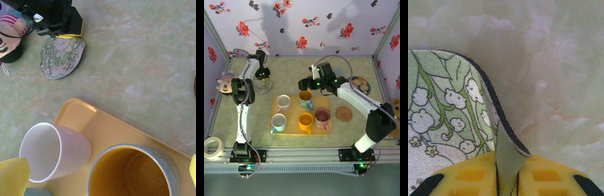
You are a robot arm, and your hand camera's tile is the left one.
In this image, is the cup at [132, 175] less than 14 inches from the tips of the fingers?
Yes
